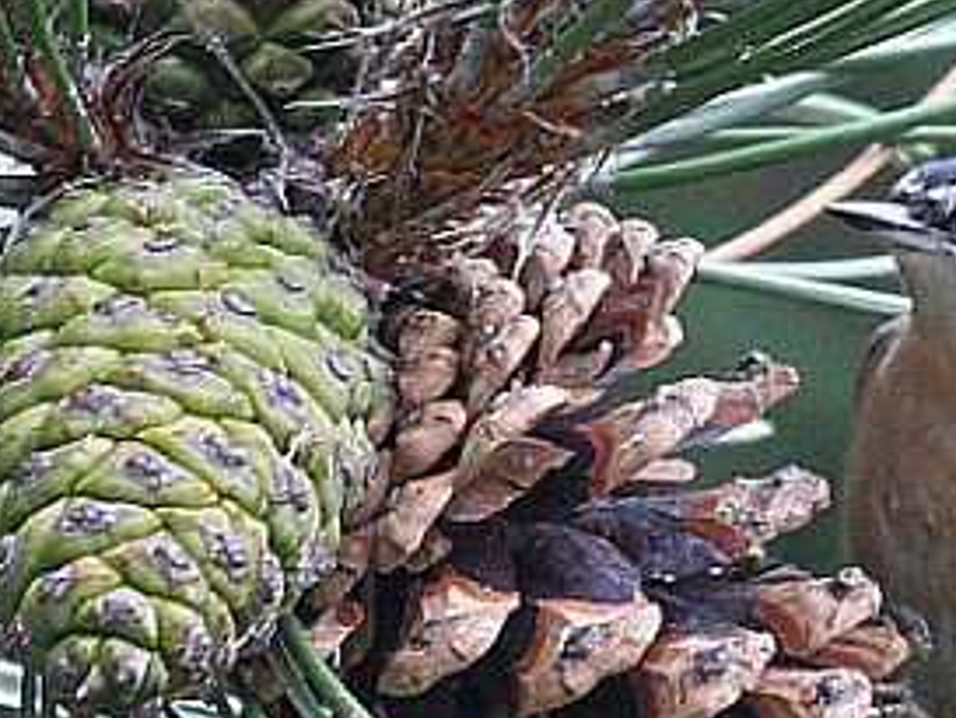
(1) Find the distance between the open pine cone @ (611, 611) and the camera.
Options: 31.0 cm | 53.9 cm
Solution: 53.9 cm
(2) Estimate depth: the immature green cone @ (155, 432).
Options: 106.7 cm | 73.6 cm | 50.8 cm
Solution: 50.8 cm
